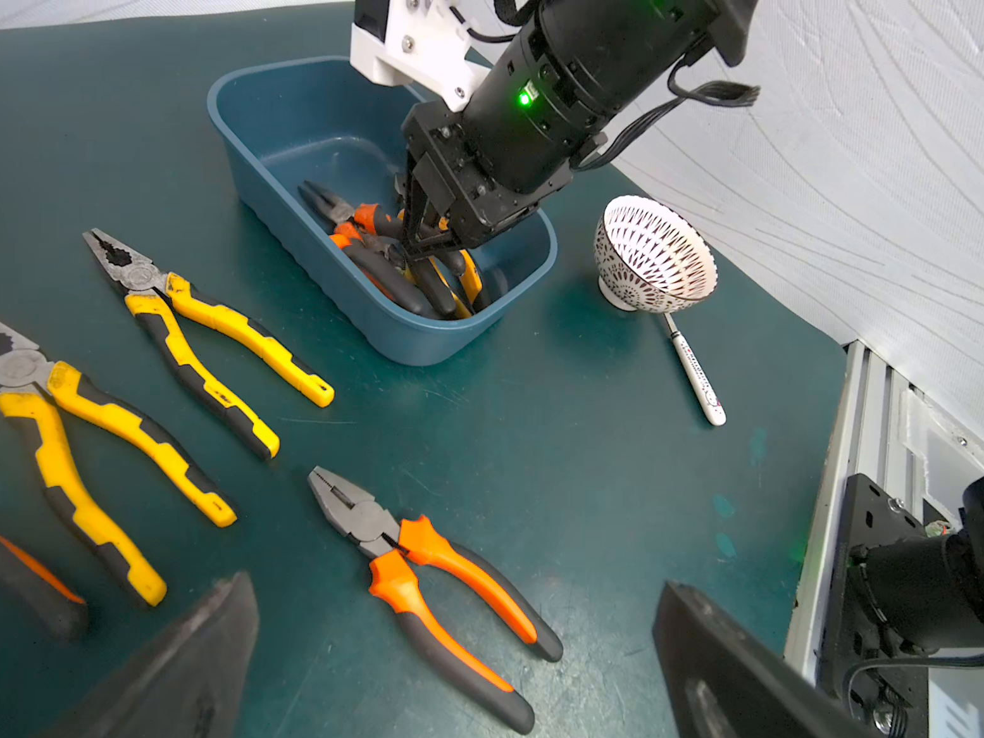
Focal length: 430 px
### What's the gripper-frame vertical offset between the gripper's line and the blue storage box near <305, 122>?
98 millimeters up.

### Give me the fingertip distance to the white patterned bowl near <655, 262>.
Roughly 391 millimeters.

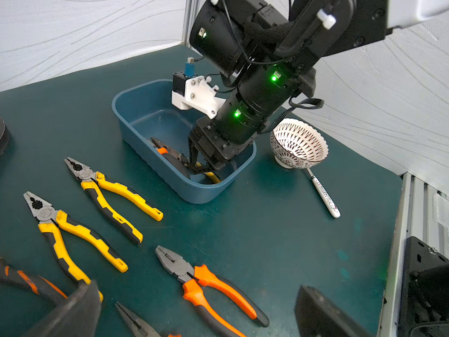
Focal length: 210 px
### What's the gripper-frame vertical offset between the gripper's line and the blue storage box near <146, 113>?
8 millimeters up.

### Give me the fingertip distance to the orange-handled pliers near <192, 277>.
Roughly 182 millimeters.

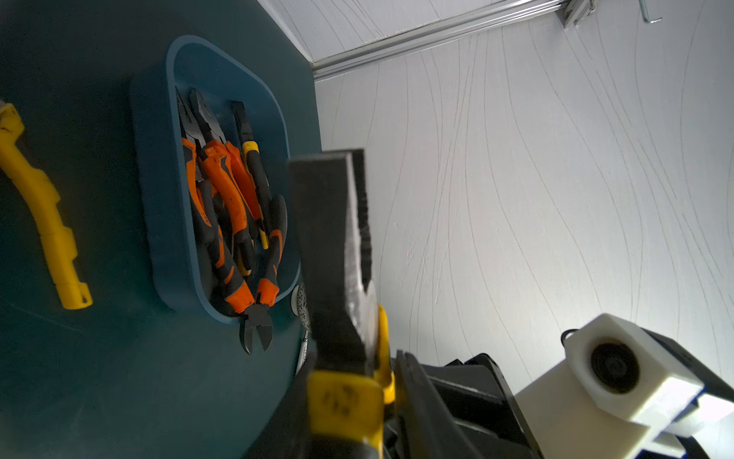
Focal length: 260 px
### What's the gripper-frame vertical offset between the gripper's line and the blue storage box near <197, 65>?
104 millimeters up.

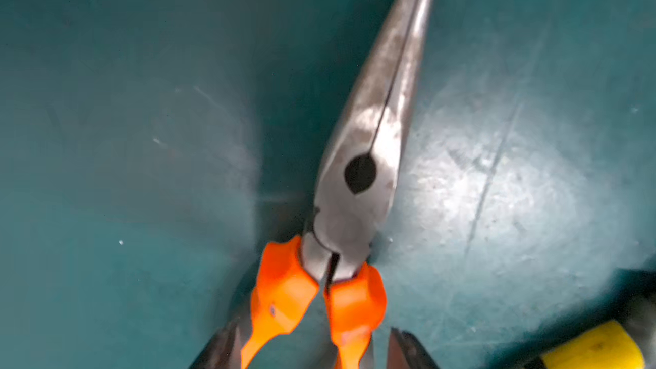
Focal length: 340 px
### What's the gripper-frame vertical offset between the gripper's line and the pliers near <648, 355>?
9 millimeters down.

